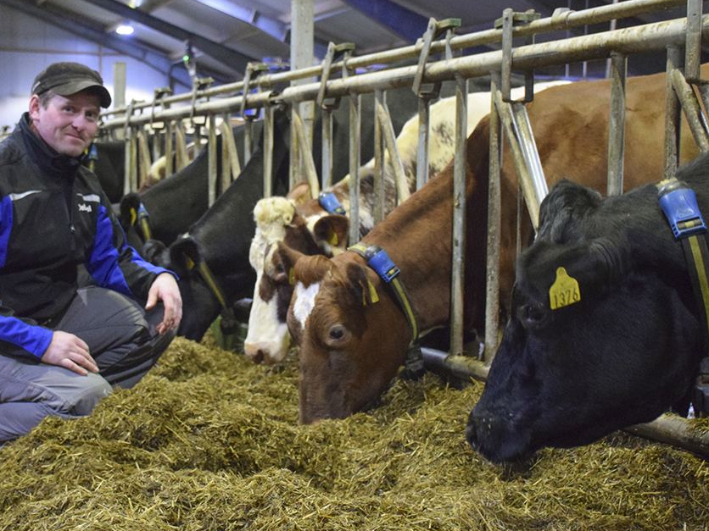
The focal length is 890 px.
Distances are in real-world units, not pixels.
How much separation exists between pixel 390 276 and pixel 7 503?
194 cm

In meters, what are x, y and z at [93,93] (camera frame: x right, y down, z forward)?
(-1.07, -0.71, 3.62)

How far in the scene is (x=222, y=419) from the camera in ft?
11.1

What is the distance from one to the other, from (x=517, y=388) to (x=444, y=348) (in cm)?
249

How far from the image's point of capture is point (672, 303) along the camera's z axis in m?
2.27

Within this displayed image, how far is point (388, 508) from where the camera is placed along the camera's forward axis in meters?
2.66

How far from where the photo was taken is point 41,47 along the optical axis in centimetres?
2962

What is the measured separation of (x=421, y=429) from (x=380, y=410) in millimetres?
547

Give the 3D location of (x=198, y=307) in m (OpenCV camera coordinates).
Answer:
(-1.09, 0.30, 6.18)

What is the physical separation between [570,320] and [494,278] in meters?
1.82

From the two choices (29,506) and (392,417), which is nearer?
(29,506)

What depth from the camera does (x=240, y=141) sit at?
314 inches

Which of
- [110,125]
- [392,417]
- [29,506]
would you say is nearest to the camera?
[29,506]

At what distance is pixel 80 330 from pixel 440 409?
1613mm

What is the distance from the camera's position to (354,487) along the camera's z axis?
3168mm

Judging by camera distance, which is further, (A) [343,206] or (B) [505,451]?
(A) [343,206]

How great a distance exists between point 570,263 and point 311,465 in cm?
147

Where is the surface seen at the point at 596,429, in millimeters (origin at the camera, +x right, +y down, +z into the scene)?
(655, 446, 2449)

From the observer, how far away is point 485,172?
14.7 ft

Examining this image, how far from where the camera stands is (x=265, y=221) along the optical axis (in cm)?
533

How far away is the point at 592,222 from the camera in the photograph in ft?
7.66

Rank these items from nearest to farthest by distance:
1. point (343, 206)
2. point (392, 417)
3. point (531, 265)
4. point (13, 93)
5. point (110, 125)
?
point (531, 265), point (392, 417), point (343, 206), point (110, 125), point (13, 93)

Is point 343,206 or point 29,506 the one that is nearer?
point 29,506
